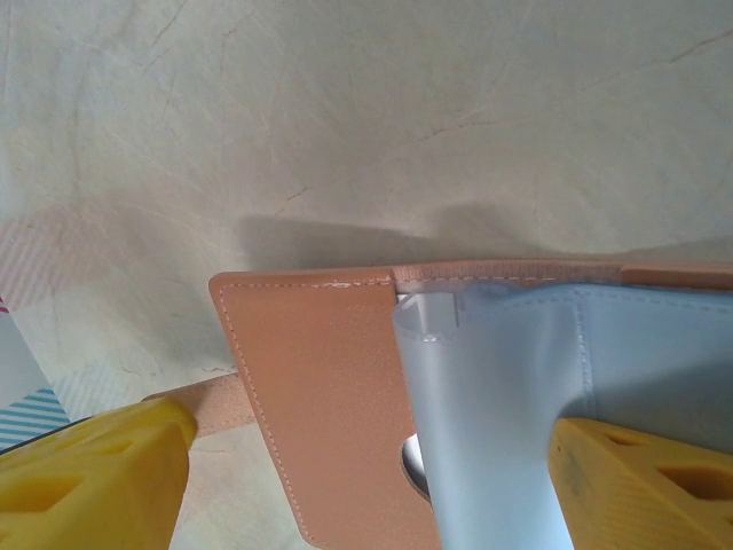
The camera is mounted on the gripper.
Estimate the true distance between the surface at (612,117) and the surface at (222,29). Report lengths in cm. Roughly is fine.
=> ~9 centimetres
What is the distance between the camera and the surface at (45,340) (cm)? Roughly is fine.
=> ~37 centimetres
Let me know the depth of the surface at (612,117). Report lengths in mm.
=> ~69 millimetres
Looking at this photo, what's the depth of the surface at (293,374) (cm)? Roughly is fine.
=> ~12 centimetres
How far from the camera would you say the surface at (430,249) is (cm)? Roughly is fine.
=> ~10 centimetres
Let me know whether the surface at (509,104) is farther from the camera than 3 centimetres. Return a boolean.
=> True
